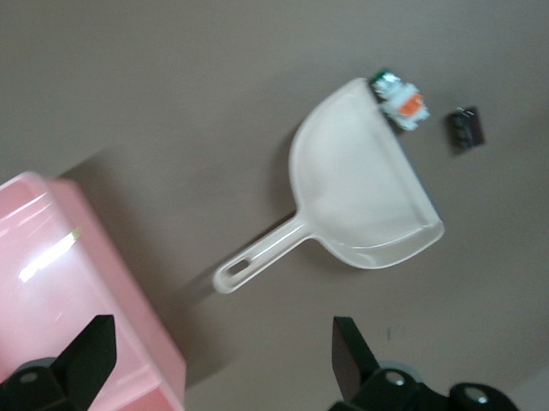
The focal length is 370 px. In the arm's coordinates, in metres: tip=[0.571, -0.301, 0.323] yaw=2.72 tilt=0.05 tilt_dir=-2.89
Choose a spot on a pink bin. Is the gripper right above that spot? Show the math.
Pink bin: pixel (31, 266)
Where the gripper would land: (230, 232)
Error right in the image ≈ -0.261 m
Error up in the image ≈ -0.040 m
Image right, in the arm's axes = (cos(yaw), sin(yaw)) = (cos(2.72), sin(2.72)) = (-0.912, 0.409)
Image up, in the arm's axes = (-sin(yaw), cos(yaw)) = (-0.409, -0.912)
Move = error right × image right + error up × image up = -0.261 × (-0.912, 0.409) + (-0.040) × (-0.409, -0.912) = (0.254, -0.070) m
New position = tip + move = (0.571, -0.301) + (0.254, -0.070) = (0.825, -0.371) m
Distance to move = √(0.254² + (-0.070)²) = 0.263 m
Lined up (within 0.02 m)? 0.263 ≥ 0.02, so no
